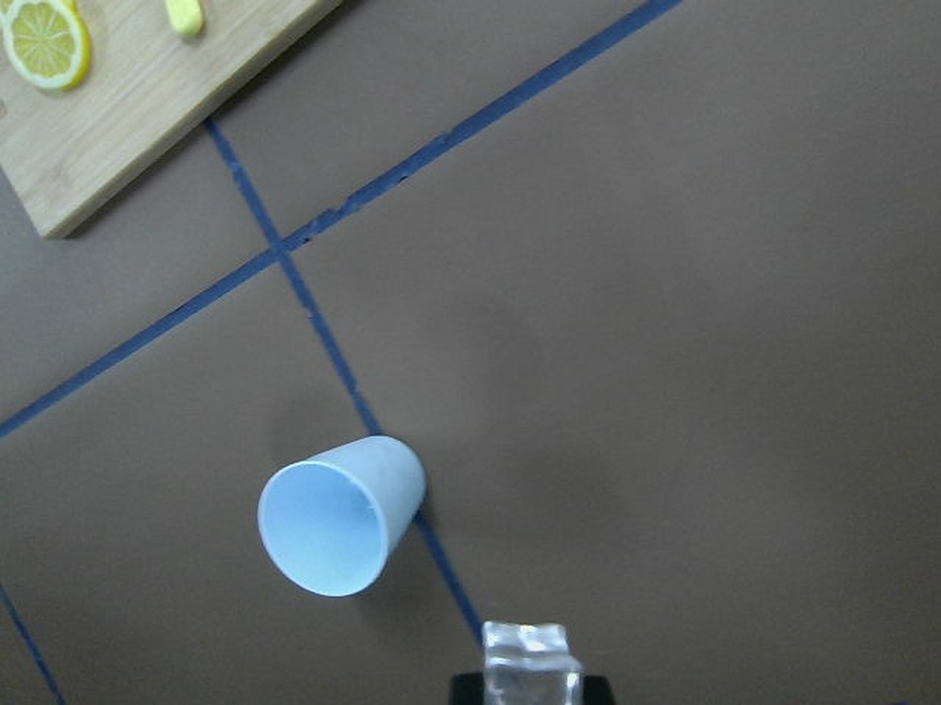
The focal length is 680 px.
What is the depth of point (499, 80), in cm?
37.7
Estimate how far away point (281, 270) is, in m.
0.439
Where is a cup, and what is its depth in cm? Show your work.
Position in the image: (334, 510)
Edges: (267, 550), (423, 489)
Size in pixels = sqrt((423 - 267)**2 + (550 - 489)**2) = 168 px
Physical size ~ 9.6 cm
Distance = focal length * physical size / size in pixels = 680 * 9.6 / 168 = 38.9 cm
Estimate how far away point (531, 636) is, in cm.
14.8
